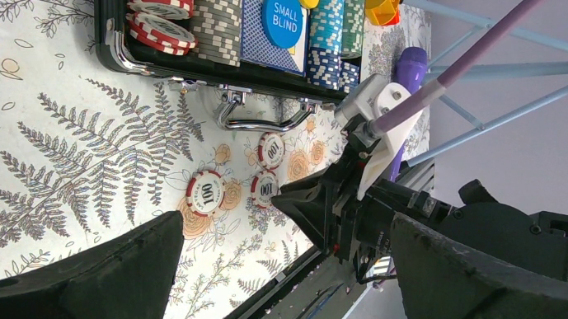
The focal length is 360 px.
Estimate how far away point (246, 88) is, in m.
0.277
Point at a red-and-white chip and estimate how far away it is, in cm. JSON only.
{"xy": [203, 194], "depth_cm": 29.9}
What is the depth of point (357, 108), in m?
0.215
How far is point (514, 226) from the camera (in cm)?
18.2
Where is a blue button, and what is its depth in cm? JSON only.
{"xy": [283, 17], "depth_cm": 30.8}
